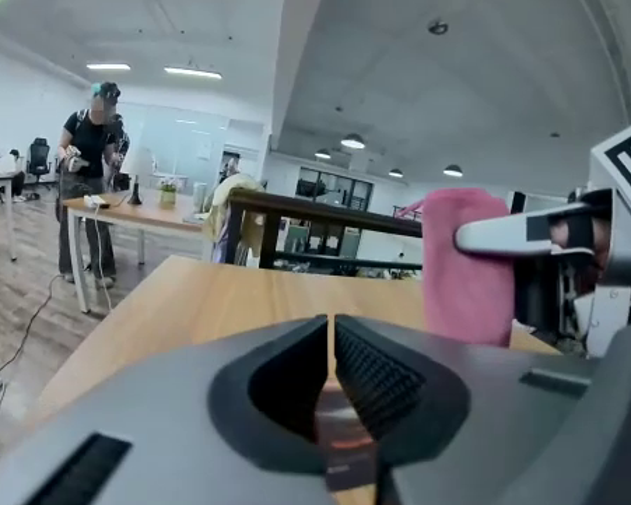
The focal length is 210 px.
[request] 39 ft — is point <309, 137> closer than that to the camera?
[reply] Yes.
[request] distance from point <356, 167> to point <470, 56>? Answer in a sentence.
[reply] A straight line from point <356, 167> to point <470, 56> would be 14.6 ft long.
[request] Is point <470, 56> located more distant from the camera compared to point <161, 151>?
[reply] No.
